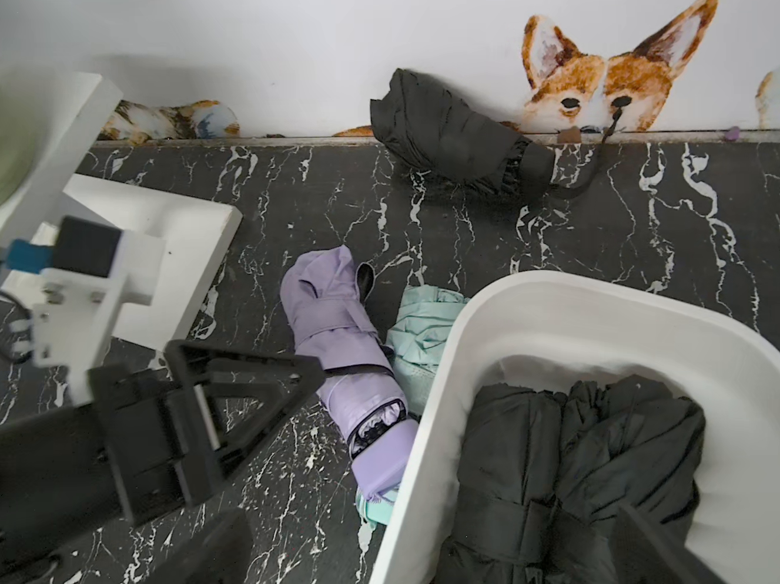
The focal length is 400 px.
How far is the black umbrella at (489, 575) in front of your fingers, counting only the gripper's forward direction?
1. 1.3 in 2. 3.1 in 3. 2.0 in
2
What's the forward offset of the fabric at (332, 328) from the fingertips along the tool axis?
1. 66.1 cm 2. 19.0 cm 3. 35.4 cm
2
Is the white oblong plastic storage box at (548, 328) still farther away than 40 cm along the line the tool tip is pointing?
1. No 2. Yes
1
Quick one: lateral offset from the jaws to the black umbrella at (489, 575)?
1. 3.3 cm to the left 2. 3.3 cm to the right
2
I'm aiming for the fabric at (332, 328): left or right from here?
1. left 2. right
1
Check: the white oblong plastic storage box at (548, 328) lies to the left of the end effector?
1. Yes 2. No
2
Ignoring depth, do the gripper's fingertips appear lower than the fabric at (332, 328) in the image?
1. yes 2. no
1
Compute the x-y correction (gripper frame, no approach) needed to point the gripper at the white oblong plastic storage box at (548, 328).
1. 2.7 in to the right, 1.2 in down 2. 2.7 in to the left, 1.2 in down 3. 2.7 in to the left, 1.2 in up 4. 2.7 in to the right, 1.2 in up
1
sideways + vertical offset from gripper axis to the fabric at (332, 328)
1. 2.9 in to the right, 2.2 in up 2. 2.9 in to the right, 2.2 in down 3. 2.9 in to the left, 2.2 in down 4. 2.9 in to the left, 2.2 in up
3
